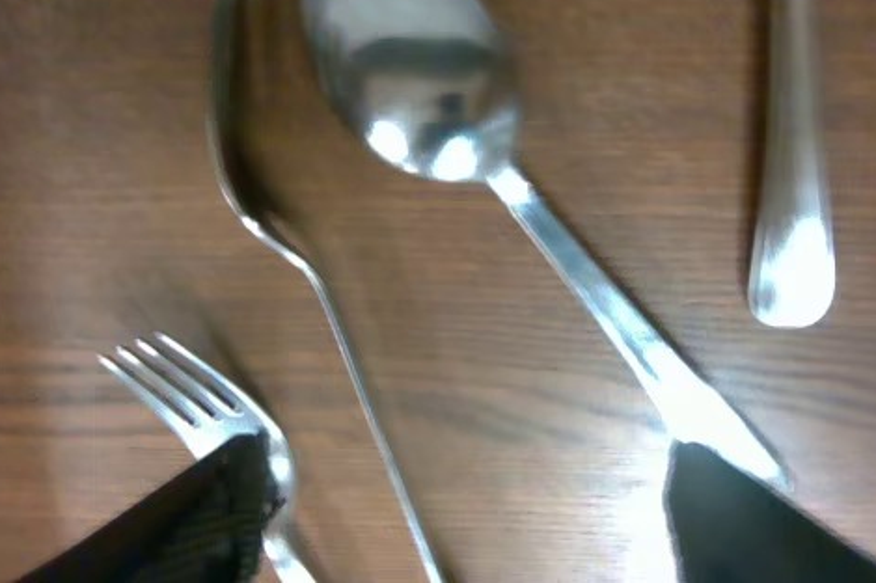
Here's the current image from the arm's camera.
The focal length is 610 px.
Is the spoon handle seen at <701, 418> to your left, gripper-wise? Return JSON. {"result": false}
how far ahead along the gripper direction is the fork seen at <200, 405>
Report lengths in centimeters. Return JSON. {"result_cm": 6.8}
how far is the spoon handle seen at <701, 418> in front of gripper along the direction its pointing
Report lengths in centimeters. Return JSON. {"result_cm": 6.4}
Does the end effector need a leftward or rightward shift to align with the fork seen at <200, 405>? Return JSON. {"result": "left"}
